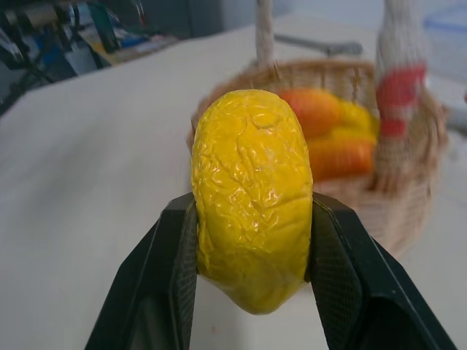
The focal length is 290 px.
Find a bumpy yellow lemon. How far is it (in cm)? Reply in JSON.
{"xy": [252, 197], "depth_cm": 7.6}
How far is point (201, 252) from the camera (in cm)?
7.9
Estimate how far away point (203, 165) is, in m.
0.08
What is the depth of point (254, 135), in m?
0.08
